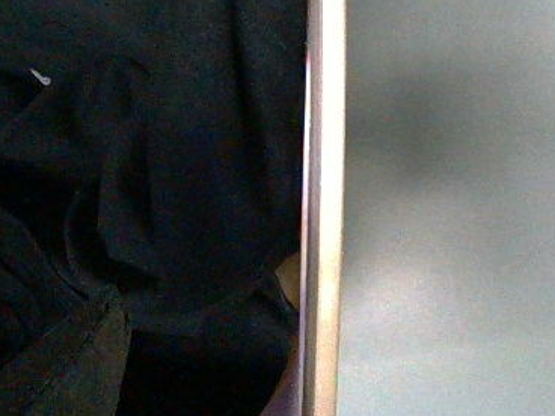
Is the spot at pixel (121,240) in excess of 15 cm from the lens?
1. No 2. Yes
2
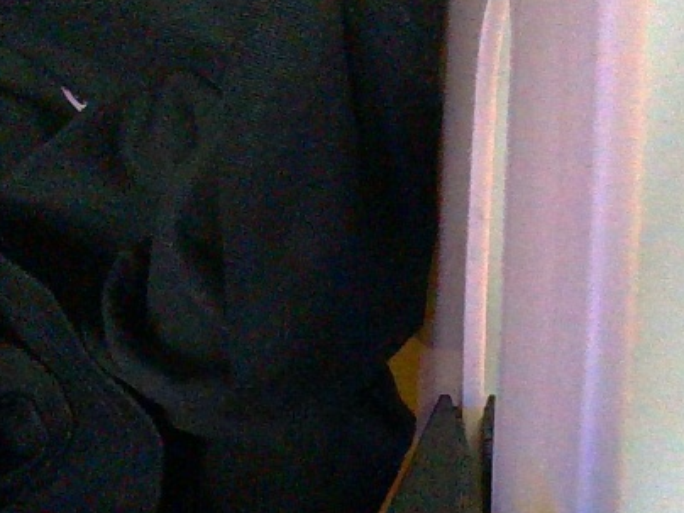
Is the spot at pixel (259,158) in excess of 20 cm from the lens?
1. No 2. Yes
1
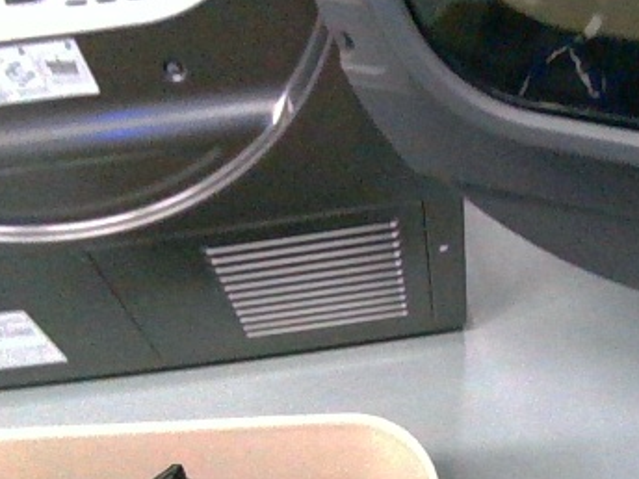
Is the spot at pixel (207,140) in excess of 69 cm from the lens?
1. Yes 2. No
2
